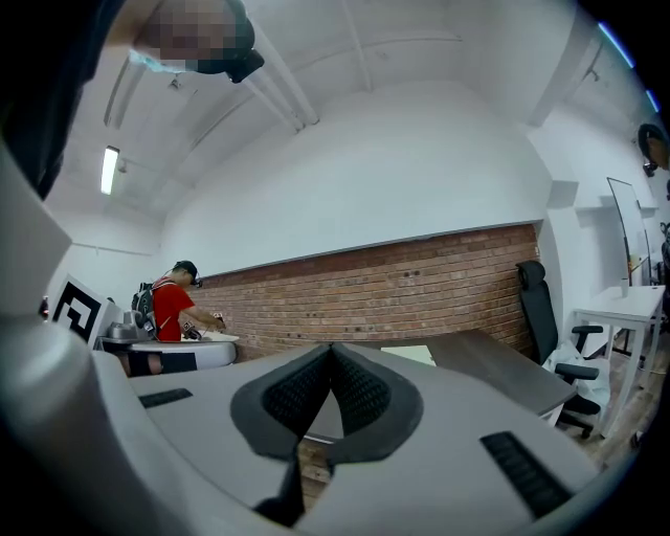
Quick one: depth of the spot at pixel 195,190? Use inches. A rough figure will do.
80 in
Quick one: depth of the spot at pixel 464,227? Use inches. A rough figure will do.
32 in
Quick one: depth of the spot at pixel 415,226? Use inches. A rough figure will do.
36 in
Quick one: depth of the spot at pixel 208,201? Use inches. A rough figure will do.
70 in
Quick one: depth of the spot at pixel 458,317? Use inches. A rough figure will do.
35 in
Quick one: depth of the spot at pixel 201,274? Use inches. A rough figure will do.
65 in
